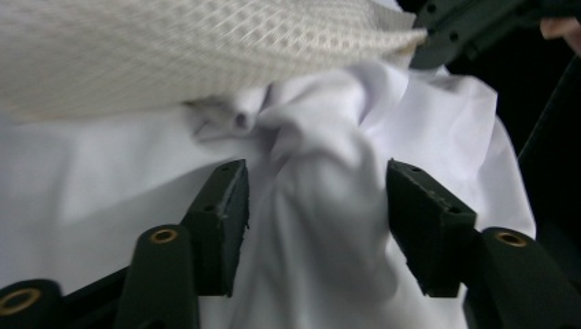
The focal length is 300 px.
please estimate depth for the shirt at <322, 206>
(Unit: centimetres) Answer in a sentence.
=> The range from the camera to the shirt at <322, 206> is 8.7 centimetres.
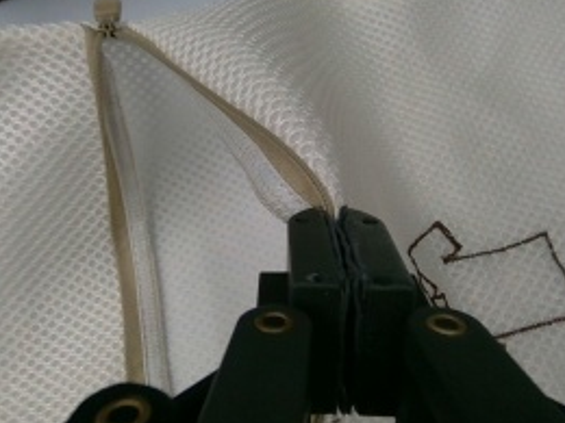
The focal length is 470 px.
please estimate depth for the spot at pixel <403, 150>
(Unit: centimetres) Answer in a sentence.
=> The range from the camera to the spot at pixel <403, 150> is 19.8 centimetres.
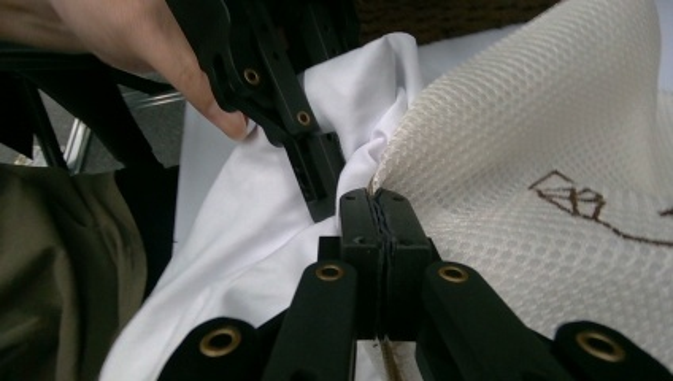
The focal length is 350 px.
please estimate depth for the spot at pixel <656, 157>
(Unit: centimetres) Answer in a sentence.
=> The range from the camera to the spot at pixel <656, 157> is 20.0 centimetres.
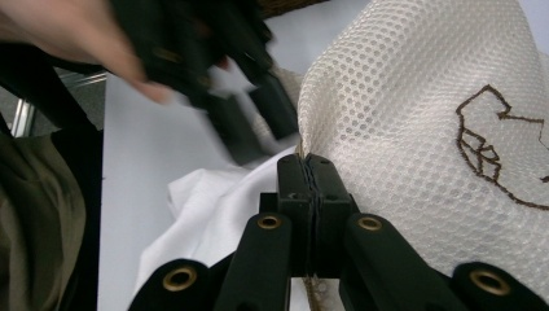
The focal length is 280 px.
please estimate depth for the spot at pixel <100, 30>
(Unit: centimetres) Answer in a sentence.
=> The range from the camera to the spot at pixel <100, 30> is 15.2 centimetres.
